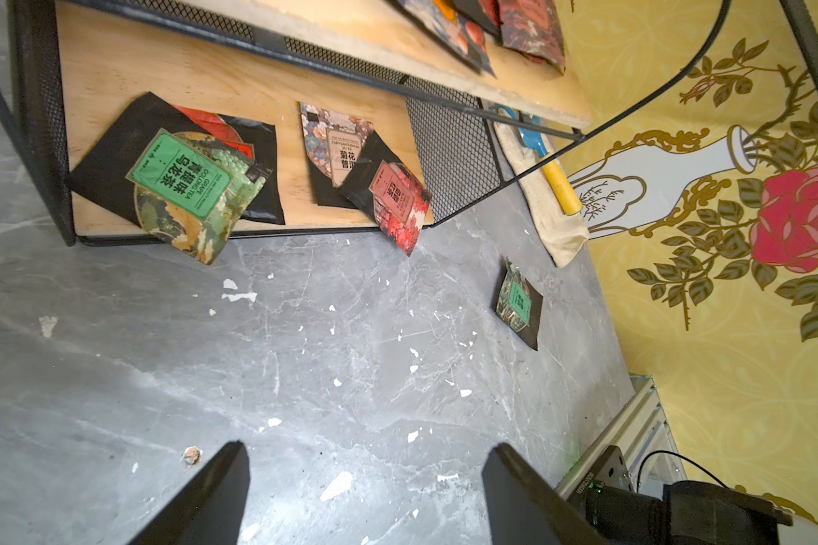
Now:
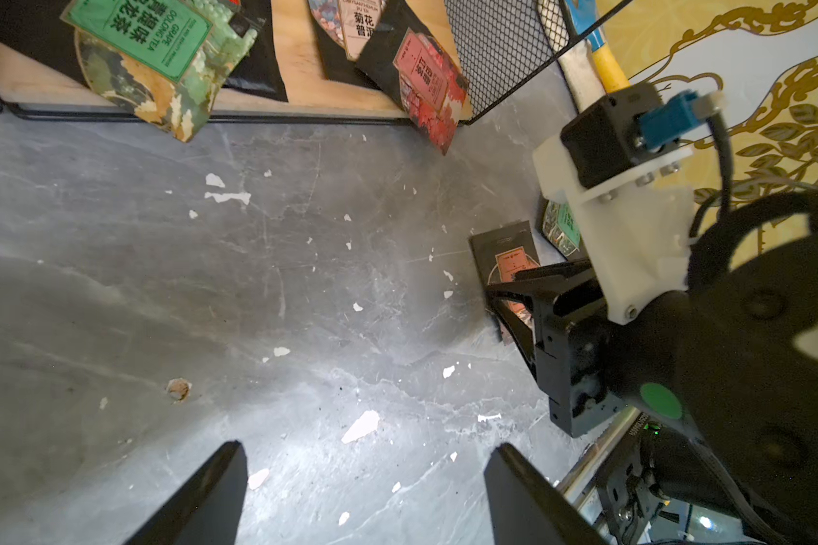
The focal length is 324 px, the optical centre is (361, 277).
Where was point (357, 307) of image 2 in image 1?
[337, 382]
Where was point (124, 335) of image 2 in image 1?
[155, 412]
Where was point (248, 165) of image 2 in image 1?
[256, 271]
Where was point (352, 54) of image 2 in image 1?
[337, 182]
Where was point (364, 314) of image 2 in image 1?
[342, 388]
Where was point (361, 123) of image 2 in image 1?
[345, 231]
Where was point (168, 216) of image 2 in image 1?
[194, 314]
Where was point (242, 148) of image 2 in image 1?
[252, 257]
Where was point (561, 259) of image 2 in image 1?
[513, 333]
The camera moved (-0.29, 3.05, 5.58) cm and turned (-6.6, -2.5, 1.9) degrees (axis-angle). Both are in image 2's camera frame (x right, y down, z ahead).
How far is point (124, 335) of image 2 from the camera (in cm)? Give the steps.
Match in image 1: (155, 412)
Lens distortion: small, but non-square pixels can throw off triangulation
Estimated depth ≈ 14.8 cm
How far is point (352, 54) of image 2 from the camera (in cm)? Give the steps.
Match in image 1: (337, 182)
Lens distortion: small, but non-square pixels can throw off triangulation
Estimated depth ≈ 21.5 cm
